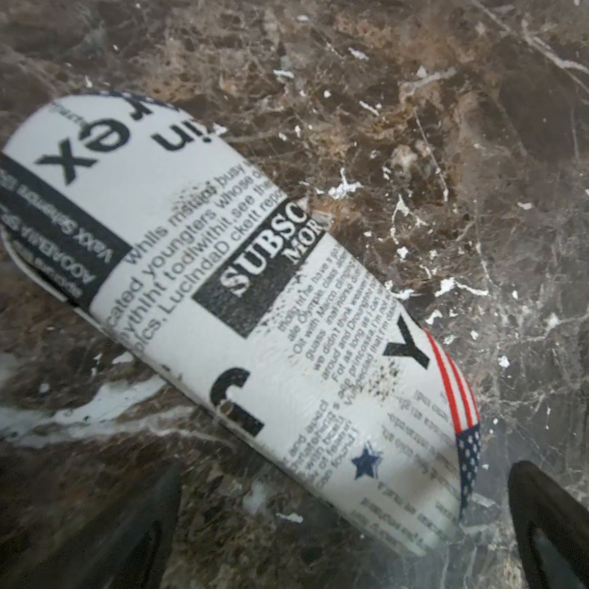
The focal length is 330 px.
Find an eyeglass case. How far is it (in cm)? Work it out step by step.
Position in the image: (231, 306)
Opposite edges: (19, 127), (475, 474)
Span in pixels = sqrt((475 - 19)**2 + (474 - 127)**2) = 573 px
Actual span ~ 15.3 cm
Distance = focal length * actual span / span in pixels = 330 * 15.3 / 573 = 8.8 cm
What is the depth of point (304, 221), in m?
0.10
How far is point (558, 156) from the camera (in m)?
0.20
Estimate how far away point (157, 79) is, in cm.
12.3
